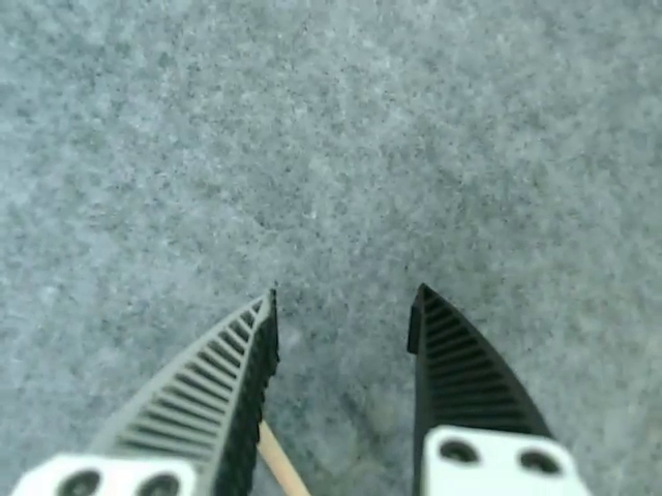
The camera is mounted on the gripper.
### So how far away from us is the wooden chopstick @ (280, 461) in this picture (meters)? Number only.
0.130

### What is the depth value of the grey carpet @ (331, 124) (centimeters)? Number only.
13.2

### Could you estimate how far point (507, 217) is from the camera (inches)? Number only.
5.7

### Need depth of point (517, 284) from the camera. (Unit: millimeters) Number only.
145

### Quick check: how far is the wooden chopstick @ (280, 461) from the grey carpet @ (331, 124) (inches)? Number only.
3.7

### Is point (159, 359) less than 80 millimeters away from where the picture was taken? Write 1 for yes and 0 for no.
0

